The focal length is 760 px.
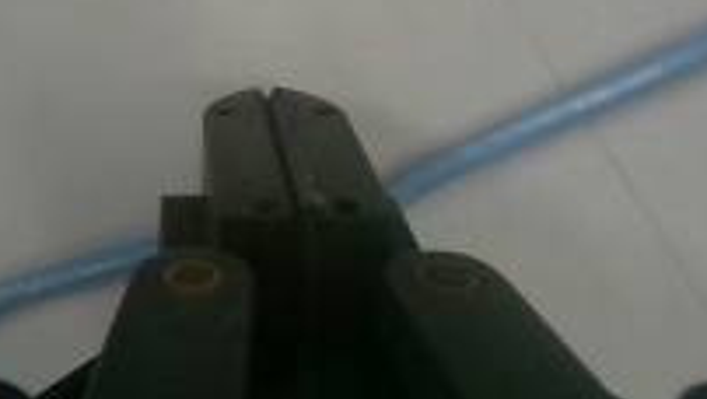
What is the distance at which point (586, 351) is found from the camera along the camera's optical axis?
11.0 cm

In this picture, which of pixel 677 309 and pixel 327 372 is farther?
pixel 677 309

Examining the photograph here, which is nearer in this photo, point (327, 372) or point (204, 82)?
point (327, 372)

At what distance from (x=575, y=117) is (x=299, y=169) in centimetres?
4.6

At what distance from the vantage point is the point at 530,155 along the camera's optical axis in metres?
0.110

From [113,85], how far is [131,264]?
0.028 m

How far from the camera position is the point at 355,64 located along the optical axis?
11.1cm

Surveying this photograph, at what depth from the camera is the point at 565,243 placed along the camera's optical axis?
110mm

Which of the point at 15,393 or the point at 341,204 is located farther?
the point at 341,204

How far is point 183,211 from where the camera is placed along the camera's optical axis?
0.084 meters

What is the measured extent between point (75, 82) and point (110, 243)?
1.02 inches

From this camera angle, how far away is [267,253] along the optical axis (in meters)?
0.076

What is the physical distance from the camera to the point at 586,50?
0.110 meters

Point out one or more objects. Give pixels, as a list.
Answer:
- blue wire [593,96]

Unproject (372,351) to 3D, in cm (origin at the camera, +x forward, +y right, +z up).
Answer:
(7.8, 0.1, -1.5)

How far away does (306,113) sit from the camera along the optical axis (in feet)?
0.359

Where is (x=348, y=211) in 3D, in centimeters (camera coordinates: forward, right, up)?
(7.8, -0.1, -0.1)

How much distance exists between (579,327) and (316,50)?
0.051 meters
